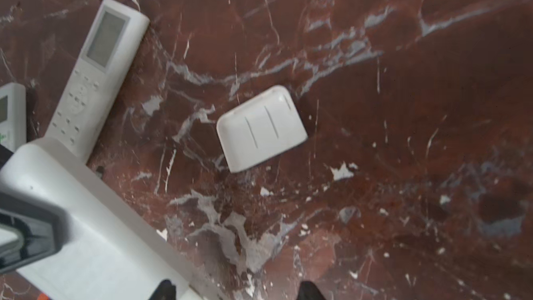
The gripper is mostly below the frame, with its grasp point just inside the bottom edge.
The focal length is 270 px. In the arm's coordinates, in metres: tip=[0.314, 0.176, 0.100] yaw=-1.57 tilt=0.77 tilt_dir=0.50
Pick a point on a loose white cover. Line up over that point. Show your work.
Loose white cover: pixel (261, 128)
Going straight down, the gripper lands at: (287, 248)
Gap right in the image: about -0.012 m
Gap up in the image: about 0.072 m
Image right, in the arm's axes = (cos(yaw), sin(yaw)) = (cos(-1.57), sin(-1.57)) = (0.001, -1.000)
Image up, in the arm's axes = (-sin(yaw), cos(yaw)) = (1.000, 0.001)
Move = gap right * image right + gap up * image up = -0.012 * (0.001, -1.000) + 0.072 * (1.000, 0.001) = (0.072, 0.012) m
Target = tip + move = (0.314, 0.176) + (0.072, 0.012) = (0.386, 0.188) m
Length of the move = sqrt(0.072^2 + 0.012^2) = 0.073 m
Lined up before moving (within 0.02 m)? 0.073 >= 0.02, so no
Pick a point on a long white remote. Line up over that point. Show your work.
Long white remote: pixel (99, 76)
Going straight down, the gripper lands at: (287, 248)
Gap right in the image: about -0.153 m
Gap up in the image: about 0.127 m
Image right, in the arm's axes = (cos(yaw), sin(yaw)) = (cos(-1.57), sin(-1.57)) = (0.001, -1.000)
Image up, in the arm's axes = (-sin(yaw), cos(yaw)) = (1.000, 0.001)
Move = gap right * image right + gap up * image up = -0.153 * (0.001, -1.000) + 0.127 * (1.000, 0.001) = (0.127, 0.153) m
Target = tip + move = (0.314, 0.176) + (0.127, 0.153) = (0.441, 0.329) m
Length of the move = sqrt(0.127^2 + 0.153^2) = 0.199 m
Lined up before moving (within 0.02 m)? 0.199 >= 0.02, so no
